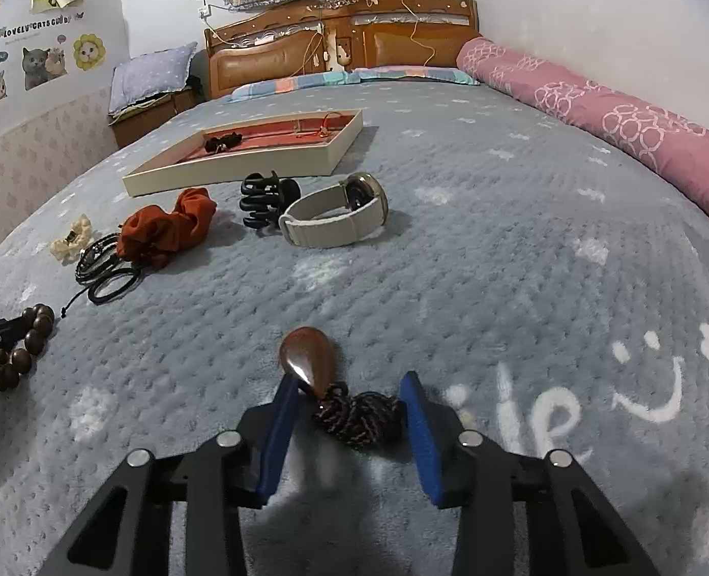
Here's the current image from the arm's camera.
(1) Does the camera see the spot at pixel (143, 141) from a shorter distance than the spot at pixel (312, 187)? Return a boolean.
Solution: false
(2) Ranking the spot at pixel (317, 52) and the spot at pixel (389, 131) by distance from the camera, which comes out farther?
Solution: The spot at pixel (317, 52) is more distant.
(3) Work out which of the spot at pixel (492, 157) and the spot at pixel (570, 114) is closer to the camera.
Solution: I'd say the spot at pixel (492, 157).
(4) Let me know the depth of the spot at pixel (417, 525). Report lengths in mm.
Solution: Roughly 81 millimetres.
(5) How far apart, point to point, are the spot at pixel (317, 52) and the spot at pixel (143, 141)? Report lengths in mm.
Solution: 1230 millimetres or so.
